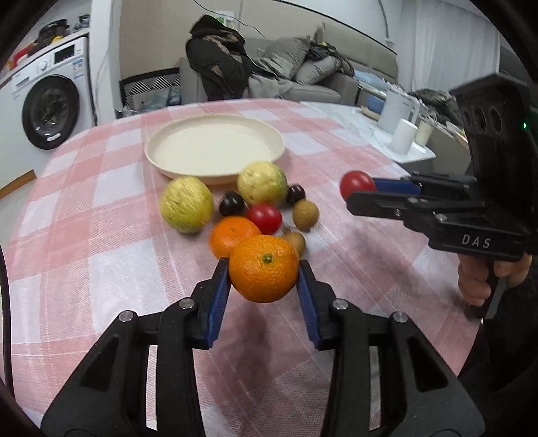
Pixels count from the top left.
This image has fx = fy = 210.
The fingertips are 36 mm off the tabletop.
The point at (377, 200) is 76 mm above the tabletop.
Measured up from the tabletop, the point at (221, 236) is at 29 mm.
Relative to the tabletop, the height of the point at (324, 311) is 70 mm.
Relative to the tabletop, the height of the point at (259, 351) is 0 mm.
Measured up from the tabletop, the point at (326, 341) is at 72 mm.
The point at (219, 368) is 0 mm above the tabletop.
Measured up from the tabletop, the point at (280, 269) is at 59 mm.
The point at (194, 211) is 35 mm above the tabletop.
